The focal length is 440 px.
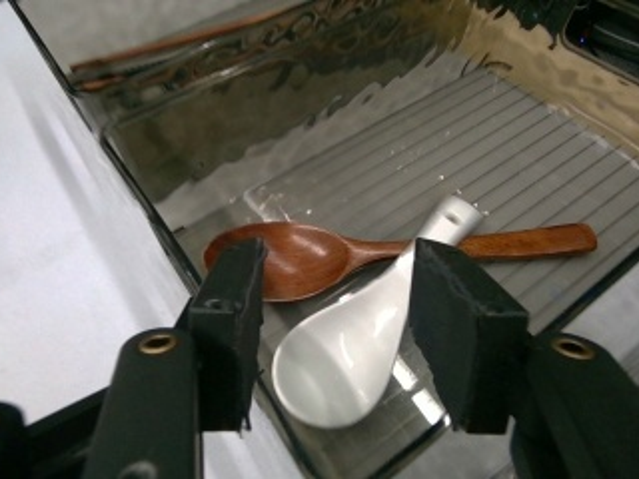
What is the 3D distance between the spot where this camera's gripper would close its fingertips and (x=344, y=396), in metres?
0.07

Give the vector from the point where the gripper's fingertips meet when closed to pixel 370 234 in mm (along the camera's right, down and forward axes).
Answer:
(23, -9, 111)

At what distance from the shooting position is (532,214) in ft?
0.75

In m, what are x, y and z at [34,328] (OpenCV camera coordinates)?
(-0.135, 0.042, 0.198)

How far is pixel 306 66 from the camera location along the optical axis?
231 millimetres

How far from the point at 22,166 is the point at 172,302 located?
0.486 feet

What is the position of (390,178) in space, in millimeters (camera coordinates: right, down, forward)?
(39, -34, 246)

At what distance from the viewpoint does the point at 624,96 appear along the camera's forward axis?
25.2 centimetres

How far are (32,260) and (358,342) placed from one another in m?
0.17

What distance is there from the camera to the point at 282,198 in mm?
239

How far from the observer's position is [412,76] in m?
0.28

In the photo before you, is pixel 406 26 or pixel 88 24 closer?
pixel 406 26

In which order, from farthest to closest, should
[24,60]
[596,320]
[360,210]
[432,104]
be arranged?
[24,60] > [432,104] > [360,210] > [596,320]

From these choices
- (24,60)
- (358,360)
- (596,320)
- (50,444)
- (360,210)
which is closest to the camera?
(50,444)

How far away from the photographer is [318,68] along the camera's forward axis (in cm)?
23.7

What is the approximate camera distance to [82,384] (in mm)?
182

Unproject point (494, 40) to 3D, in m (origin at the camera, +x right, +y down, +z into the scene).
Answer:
(0.115, -0.131, 0.292)

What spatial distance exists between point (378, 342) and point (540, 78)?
211 millimetres

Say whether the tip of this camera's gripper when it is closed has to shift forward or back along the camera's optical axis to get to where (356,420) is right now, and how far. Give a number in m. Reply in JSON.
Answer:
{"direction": "forward", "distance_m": 0.042}

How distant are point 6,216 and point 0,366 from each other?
3.66 inches

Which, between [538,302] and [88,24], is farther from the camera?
[88,24]

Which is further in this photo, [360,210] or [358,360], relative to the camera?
[360,210]

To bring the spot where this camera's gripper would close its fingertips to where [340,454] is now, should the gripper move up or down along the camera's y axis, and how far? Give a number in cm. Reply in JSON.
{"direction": "down", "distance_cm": 7.5}

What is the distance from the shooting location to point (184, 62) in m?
0.19

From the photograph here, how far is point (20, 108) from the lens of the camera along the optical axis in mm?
290

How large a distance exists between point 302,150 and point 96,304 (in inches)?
5.49

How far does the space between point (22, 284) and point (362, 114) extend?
8.33 inches
